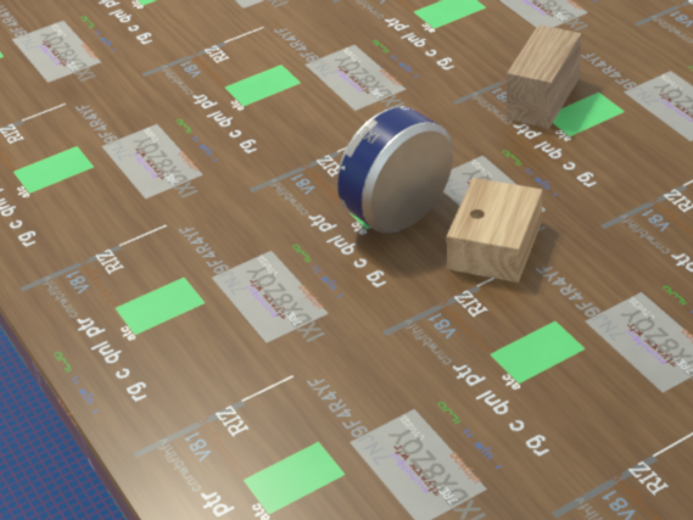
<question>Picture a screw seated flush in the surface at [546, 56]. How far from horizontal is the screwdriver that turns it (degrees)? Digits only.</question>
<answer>90</answer>
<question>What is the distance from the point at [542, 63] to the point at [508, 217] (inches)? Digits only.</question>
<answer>6.5</answer>
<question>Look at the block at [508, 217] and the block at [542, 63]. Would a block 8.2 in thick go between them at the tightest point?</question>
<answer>nope</answer>
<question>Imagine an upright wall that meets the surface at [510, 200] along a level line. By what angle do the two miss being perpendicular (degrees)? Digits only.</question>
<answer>0</answer>
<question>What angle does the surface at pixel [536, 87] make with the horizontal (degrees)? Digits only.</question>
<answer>89</answer>
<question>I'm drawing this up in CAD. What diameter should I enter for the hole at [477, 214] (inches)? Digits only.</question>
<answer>0.4</answer>
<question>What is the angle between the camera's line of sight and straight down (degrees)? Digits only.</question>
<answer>48</answer>
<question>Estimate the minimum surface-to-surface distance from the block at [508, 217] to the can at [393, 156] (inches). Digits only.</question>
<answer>0.6</answer>
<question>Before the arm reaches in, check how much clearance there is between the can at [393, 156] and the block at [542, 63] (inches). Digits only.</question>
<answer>3.7</answer>
